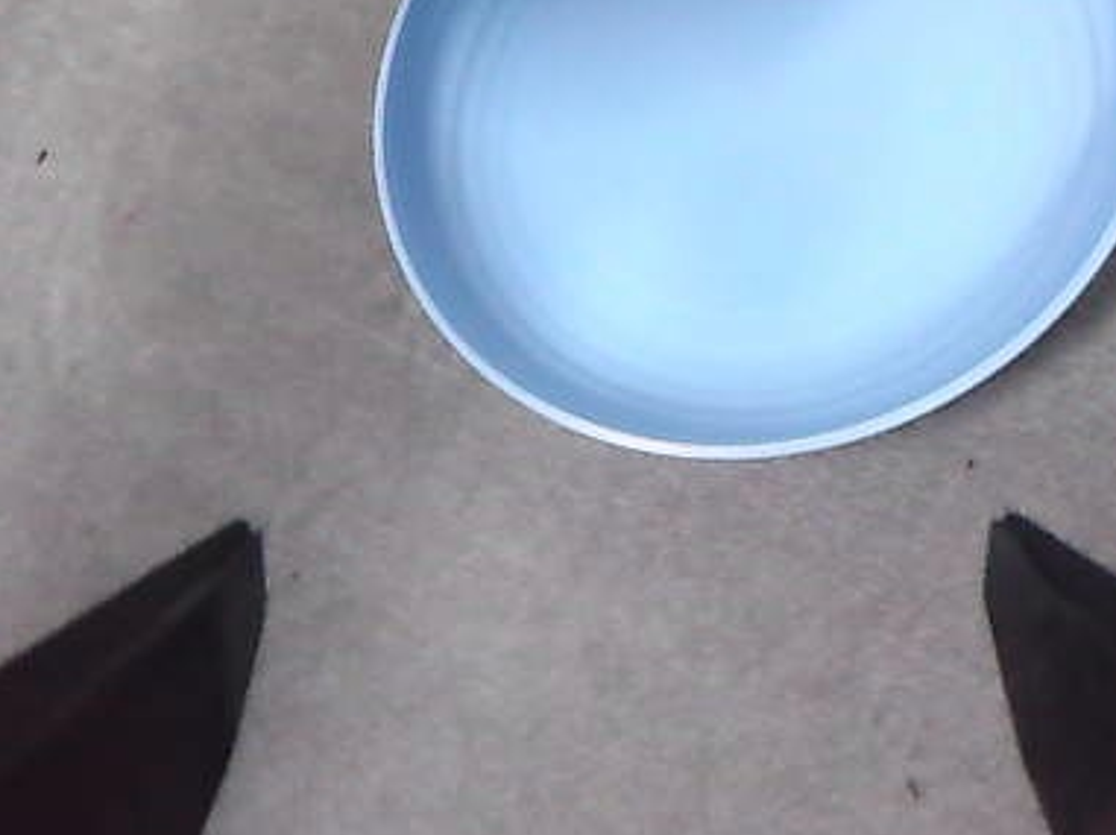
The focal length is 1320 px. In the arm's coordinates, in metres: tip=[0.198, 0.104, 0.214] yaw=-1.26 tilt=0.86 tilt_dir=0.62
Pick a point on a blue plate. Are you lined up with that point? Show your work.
Blue plate: pixel (777, 86)
Going straight down, the gripper lands at: (910, 741)
Offset right in the picture ≈ -0.018 m
Offset up in the picture ≈ 0.162 m
Picture right, in the arm's axes = (cos(yaw), sin(yaw)) = (cos(-1.26), sin(-1.26)) = (0.306, -0.952)
Picture up, in the arm's axes = (-sin(yaw), cos(yaw)) = (0.952, 0.306)
Move = offset right × picture right + offset up × picture up = -0.018 × (0.306, -0.952) + 0.162 × (0.952, 0.306) = (0.149, 0.067) m
Target = tip + move = (0.198, 0.104) + (0.149, 0.067) = (0.347, 0.171) m
Length of the move = √(0.149² + 0.067²) = 0.163 m
Lined up (within 0.02 m)? 0.163 ≥ 0.02, so no
